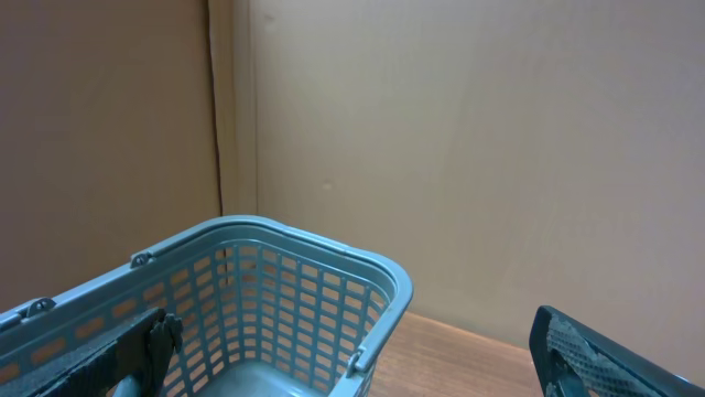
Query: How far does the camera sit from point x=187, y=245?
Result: 47 cm
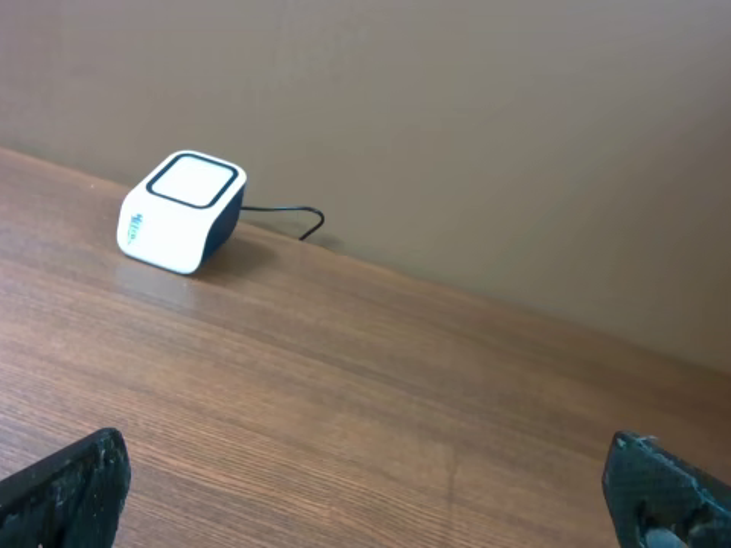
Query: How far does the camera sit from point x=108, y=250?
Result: 49 cm
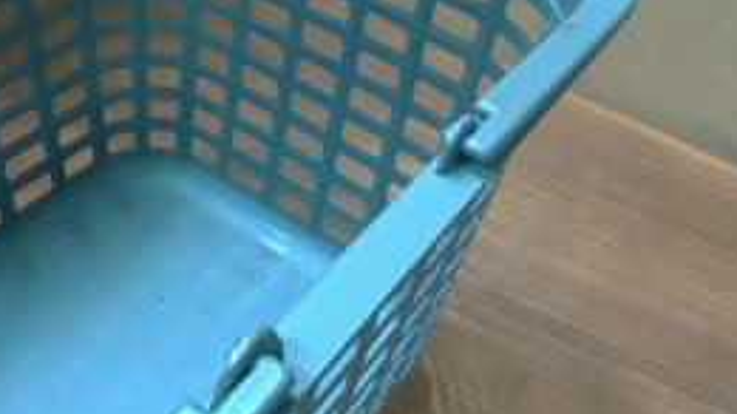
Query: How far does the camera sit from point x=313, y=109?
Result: 54 cm
